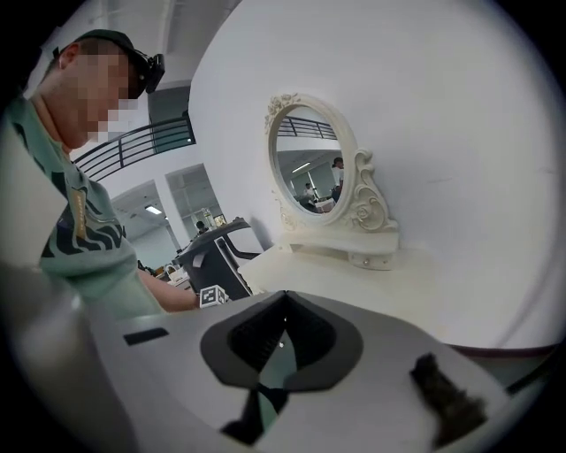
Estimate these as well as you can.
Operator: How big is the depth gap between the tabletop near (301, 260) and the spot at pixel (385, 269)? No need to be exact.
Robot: 316 mm farther.
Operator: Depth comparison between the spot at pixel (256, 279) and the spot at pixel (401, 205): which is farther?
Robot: The spot at pixel (256, 279) is further away.
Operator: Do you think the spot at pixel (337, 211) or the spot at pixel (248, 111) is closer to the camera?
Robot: Should be the spot at pixel (337, 211).
